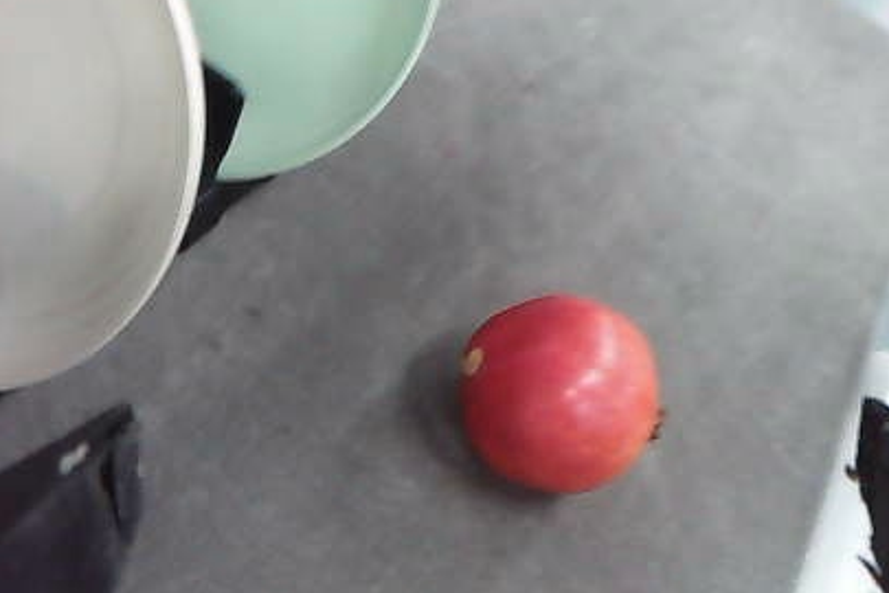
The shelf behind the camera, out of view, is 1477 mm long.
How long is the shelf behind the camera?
The shelf behind the camera is 1477 mm long.
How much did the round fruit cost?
Can't tell from the photo.
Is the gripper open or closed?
The gripper looks open, with its dark parts far apart at the left and right edges.
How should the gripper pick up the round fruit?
Grip gently around its middle so it doesn't roll.
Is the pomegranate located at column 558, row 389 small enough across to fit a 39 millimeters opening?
nope
